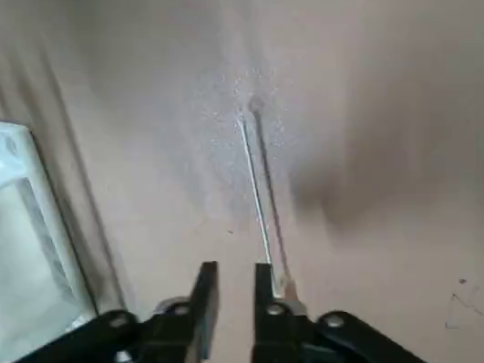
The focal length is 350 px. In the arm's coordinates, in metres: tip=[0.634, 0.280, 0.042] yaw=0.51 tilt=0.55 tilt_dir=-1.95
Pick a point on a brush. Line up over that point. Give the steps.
Brush: pixel (258, 183)
Spot straight below the gripper: (271, 231)
Gap right in the picture ≈ -0.008 m
Gap up in the picture ≈ 0.027 m
Picture right, in the arm's axes = (cos(yaw), sin(yaw)) = (cos(0.51), sin(0.51)) = (0.873, 0.488)
Picture up, in the arm's axes = (-sin(yaw), cos(yaw)) = (-0.488, 0.873)
Move = gap right × picture right + gap up × picture up = -0.008 × (0.873, 0.488) + 0.027 × (-0.488, 0.873) = (-0.020, 0.020) m
Goal = tip + move = (0.634, 0.280) + (-0.020, 0.020) = (0.614, 0.300) m
Length of the move = √((-0.020)² + 0.020²) = 0.028 m
Lined up already (within 0.02 m)? 0.028 ≥ 0.02, so no
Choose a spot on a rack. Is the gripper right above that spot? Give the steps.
Rack: pixel (0, 229)
Spot straight below the gripper: (271, 231)
Gap right in the picture ≈ -0.223 m
Gap up in the picture ≈ -0.055 m
Picture right, in the arm's axes = (cos(yaw), sin(yaw)) = (cos(0.51), sin(0.51)) = (0.873, 0.488)
Picture up, in the arm's axes = (-sin(yaw), cos(yaw)) = (-0.488, 0.873)
Move = gap right × picture right + gap up × picture up = -0.223 × (0.873, 0.488) + (-0.055) × (-0.488, 0.873) = (-0.168, -0.157) m
Goal = tip + move = (0.634, 0.280) + (-0.168, -0.157) = (0.466, 0.123) m
Length of the move = √((-0.168)² + (-0.157)²) = 0.230 m
Lined up (within 0.02 m)? 0.230 ≥ 0.02, so no
